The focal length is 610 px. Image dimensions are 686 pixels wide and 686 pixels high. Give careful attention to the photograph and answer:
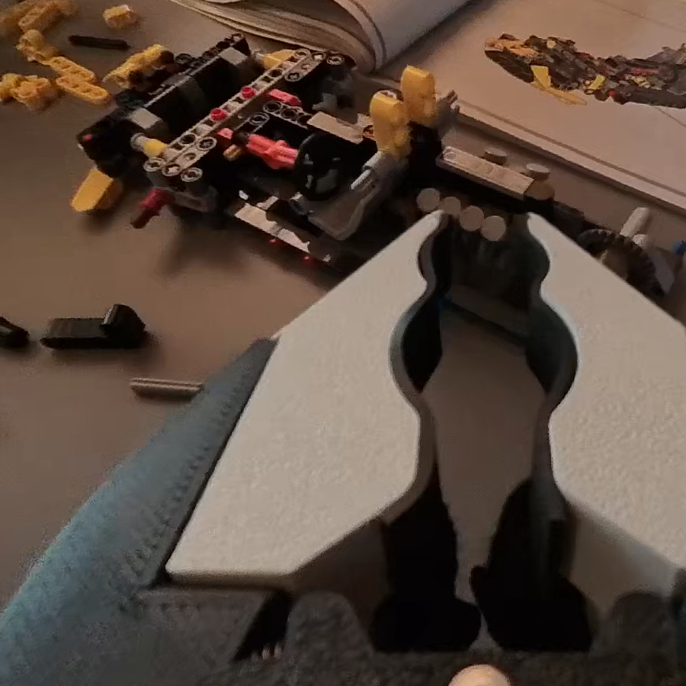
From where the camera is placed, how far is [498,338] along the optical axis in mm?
201

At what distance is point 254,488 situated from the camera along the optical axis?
7.9 centimetres

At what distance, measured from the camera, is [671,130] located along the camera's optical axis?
232 mm

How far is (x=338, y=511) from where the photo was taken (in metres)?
0.074

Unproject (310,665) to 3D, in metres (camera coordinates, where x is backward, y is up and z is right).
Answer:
(-0.057, -0.027, -0.002)

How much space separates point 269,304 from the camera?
0.751 ft

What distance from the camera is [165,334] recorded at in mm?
231

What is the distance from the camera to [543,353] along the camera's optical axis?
103mm

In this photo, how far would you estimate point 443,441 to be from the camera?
18.6cm

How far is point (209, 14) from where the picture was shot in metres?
0.351
